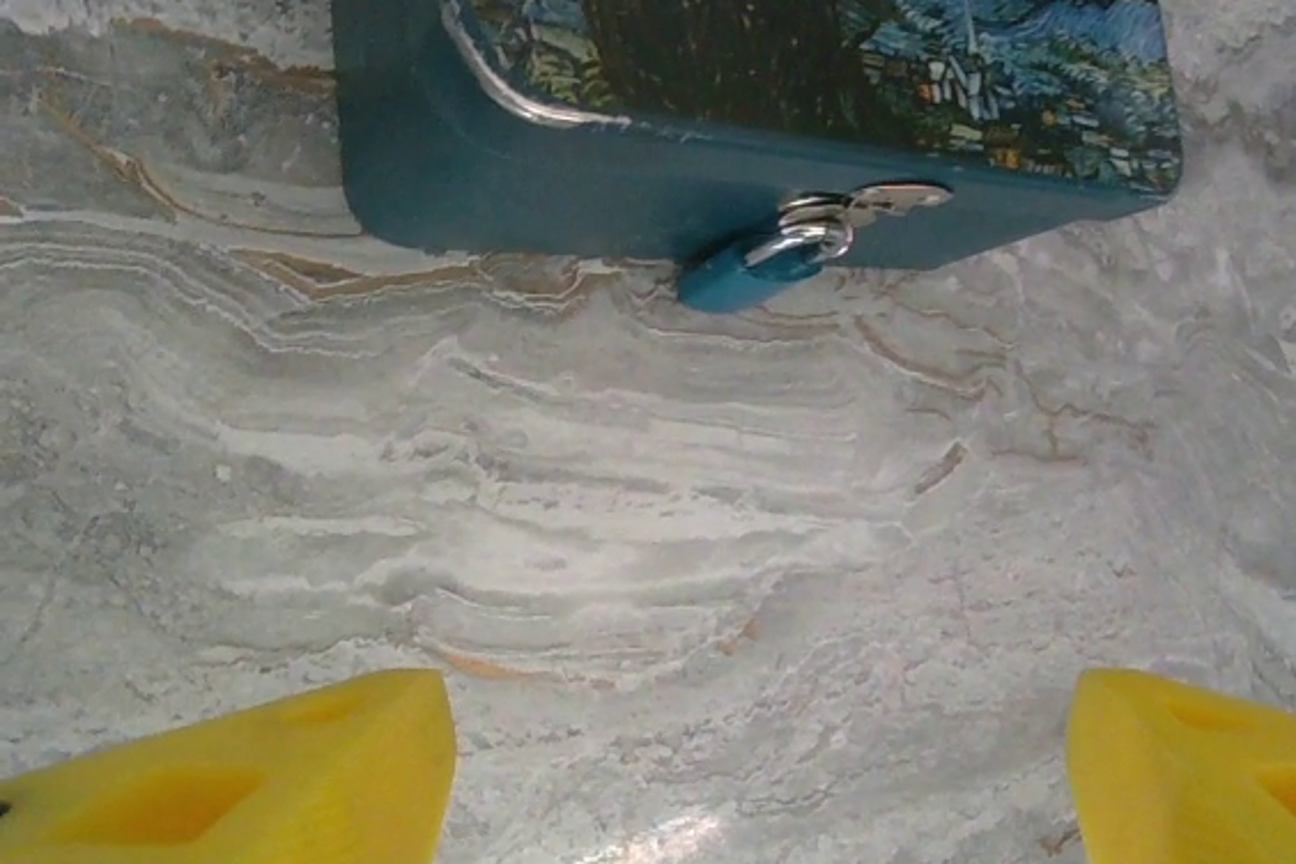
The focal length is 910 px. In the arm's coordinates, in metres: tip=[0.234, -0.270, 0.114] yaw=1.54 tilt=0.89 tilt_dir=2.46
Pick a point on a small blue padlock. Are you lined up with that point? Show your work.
Small blue padlock: at (770, 256)
Going straight down, the gripper lands at: (450, 656)
Offset right in the image ≈ 0.051 m
Offset up in the image ≈ 0.082 m
Image right, in the arm's axes = (cos(yaw), sin(yaw)) = (cos(1.54), sin(1.54)) = (0.031, 1.000)
Image up, in the arm's axes = (-sin(yaw), cos(yaw)) = (-1.000, 0.031)
Move = offset right * image right + offset up * image up = 0.051 * (0.031, 1.000) + 0.082 * (-1.000, 0.031) = (-0.080, 0.054) m
Target = tip + move = (0.234, -0.270) + (-0.080, 0.054) = (0.154, -0.216) m
Distance to move = sqrt((-0.080)^2 + 0.054^2) = 0.097 m
Lined up (within 0.02 m)? 0.097 >= 0.02, so no
